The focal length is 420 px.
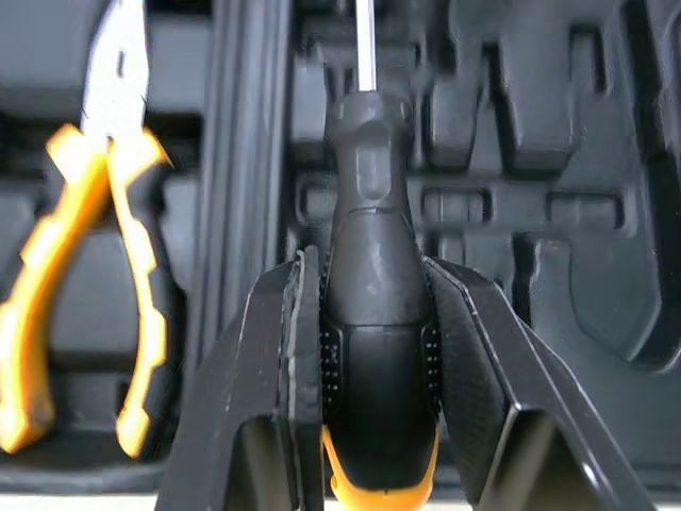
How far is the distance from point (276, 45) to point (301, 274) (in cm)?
9.0

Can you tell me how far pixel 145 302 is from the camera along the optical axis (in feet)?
0.405

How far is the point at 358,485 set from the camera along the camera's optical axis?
75 mm

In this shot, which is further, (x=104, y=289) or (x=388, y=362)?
(x=104, y=289)

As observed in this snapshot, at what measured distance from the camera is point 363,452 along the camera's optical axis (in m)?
0.074

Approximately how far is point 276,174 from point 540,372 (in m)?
0.095

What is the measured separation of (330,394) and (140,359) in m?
0.076

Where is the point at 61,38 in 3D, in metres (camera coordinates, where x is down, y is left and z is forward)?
(-0.069, 0.089, 0.132)

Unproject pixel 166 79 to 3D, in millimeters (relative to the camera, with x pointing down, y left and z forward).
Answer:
(-56, 55, 132)

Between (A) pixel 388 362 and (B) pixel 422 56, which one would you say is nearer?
(A) pixel 388 362

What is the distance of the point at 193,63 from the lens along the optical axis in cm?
13.3

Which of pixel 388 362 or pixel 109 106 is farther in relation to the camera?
pixel 109 106

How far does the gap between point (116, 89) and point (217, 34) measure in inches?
1.45

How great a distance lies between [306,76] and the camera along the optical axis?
13.6 centimetres

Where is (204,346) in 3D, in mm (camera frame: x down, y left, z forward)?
(26, 39, 121)

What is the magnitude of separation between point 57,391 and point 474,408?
131mm

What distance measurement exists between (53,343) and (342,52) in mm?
134

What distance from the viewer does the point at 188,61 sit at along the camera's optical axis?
13.3cm

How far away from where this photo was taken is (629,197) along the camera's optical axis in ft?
0.475

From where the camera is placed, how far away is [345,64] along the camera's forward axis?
14.5cm

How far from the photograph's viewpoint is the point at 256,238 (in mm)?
126
